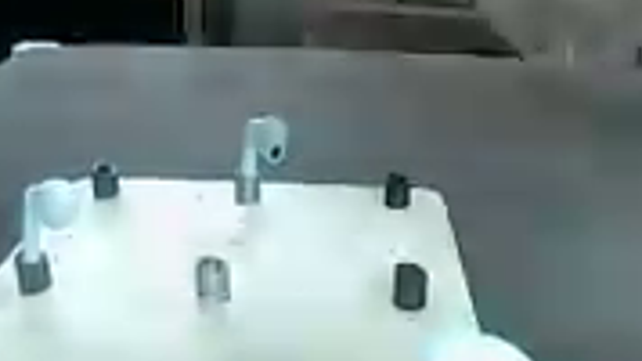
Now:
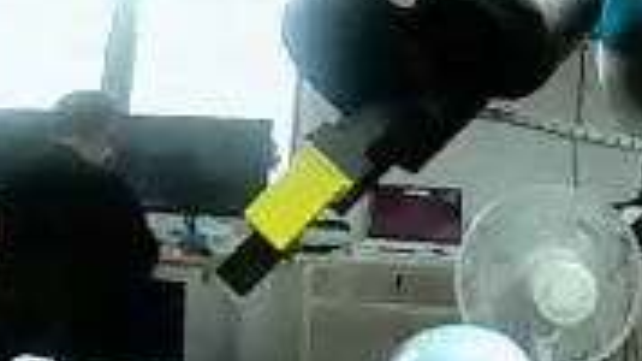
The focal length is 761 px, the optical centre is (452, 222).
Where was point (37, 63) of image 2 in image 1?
out of view
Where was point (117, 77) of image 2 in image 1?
out of view
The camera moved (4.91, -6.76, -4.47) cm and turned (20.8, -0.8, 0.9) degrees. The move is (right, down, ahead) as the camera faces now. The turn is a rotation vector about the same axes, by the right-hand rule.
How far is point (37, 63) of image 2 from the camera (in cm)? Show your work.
In image 1: out of view, so can't triangulate
Estimated depth ≈ 273.8 cm
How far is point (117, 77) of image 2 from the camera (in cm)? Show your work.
In image 1: out of view, so can't triangulate
Estimated depth ≈ 277.8 cm
